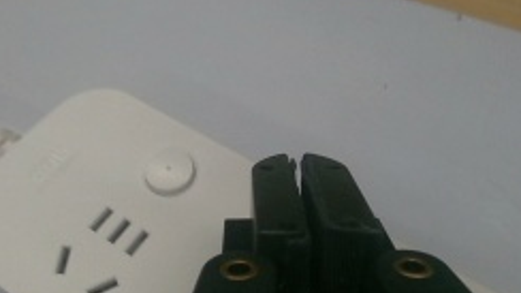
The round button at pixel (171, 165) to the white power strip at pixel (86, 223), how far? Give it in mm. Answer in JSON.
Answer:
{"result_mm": 28}
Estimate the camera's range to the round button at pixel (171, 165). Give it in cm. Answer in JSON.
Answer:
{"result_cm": 13.5}
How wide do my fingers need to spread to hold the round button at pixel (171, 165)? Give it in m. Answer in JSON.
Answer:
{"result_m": 0.014}
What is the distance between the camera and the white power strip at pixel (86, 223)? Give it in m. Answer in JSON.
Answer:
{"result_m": 0.126}
